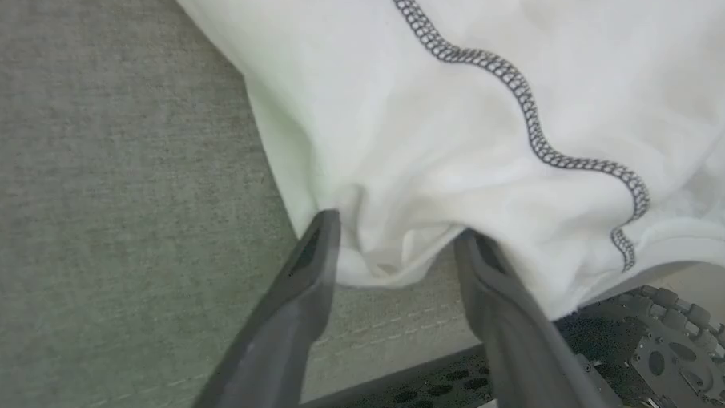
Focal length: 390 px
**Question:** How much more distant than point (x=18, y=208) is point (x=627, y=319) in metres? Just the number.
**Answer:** 0.324

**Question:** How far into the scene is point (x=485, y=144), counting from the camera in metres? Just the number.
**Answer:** 0.121

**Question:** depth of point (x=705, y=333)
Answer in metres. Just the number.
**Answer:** 0.396

